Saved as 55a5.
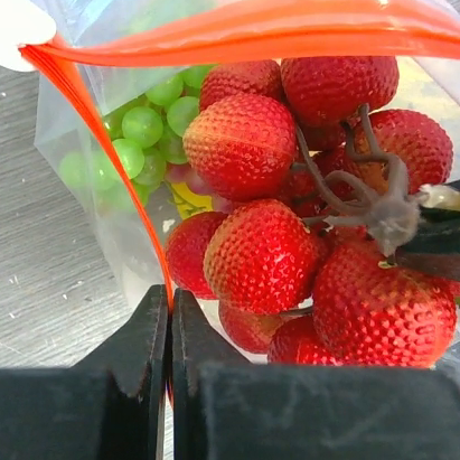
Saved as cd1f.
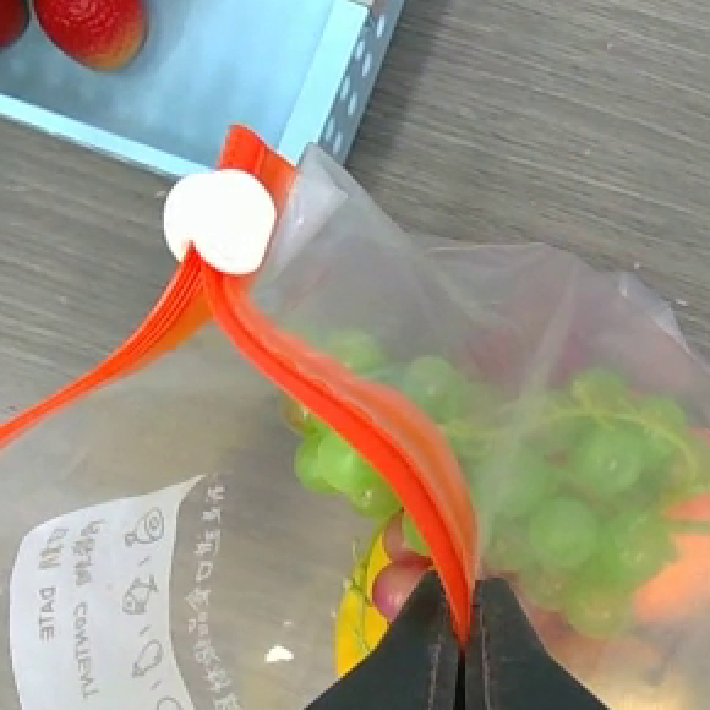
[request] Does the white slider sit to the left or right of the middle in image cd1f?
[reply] Left
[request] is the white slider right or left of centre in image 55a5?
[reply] Left
